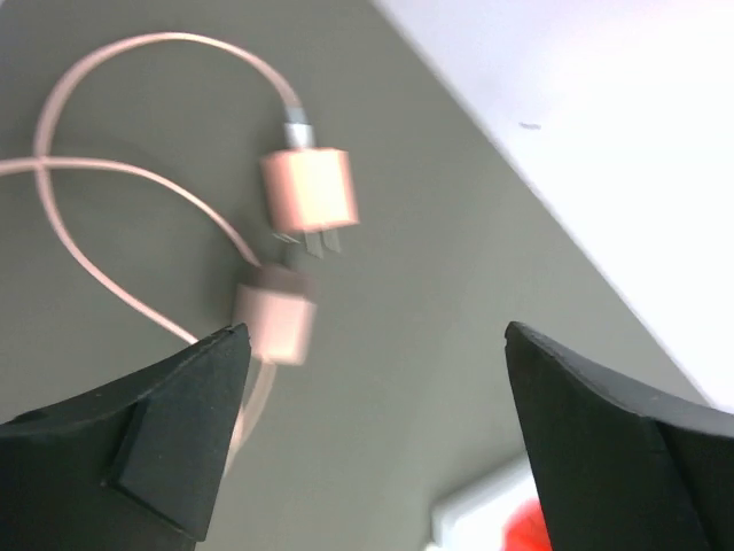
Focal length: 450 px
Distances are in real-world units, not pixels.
direct distance the spot at <190, 392>–the spot at <541, 315> = 0.396 metres
the spot at <242, 273>/the spot at <554, 457> farther from lens = the spot at <242, 273>
range offset the spot at <30, 320> behind the spot at <645, 462> = 0.116 metres
measured depth of the spot at <445, 75> = 0.347 metres
